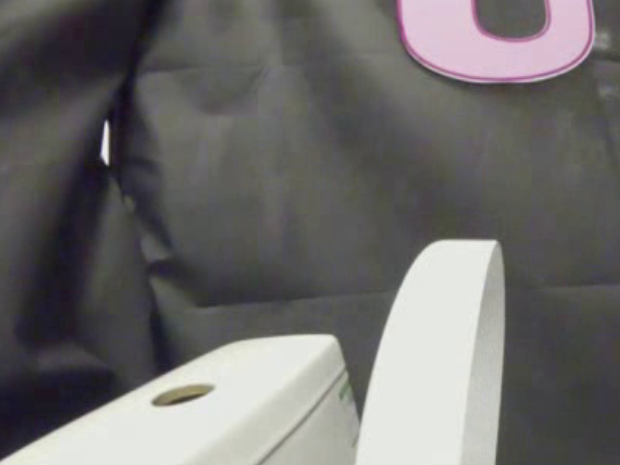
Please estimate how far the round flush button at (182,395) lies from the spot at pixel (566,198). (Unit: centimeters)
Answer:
Around 53.7 centimeters, point to point.
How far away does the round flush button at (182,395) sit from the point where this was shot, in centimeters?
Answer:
Close to 31.3 centimeters.
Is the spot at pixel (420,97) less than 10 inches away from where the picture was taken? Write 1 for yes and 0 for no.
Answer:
0
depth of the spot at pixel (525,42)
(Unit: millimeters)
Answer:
The camera is 606 millimeters from the spot at pixel (525,42).
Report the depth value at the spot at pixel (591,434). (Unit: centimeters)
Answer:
About 59.7 centimeters.
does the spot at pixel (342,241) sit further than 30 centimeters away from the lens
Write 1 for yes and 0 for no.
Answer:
1
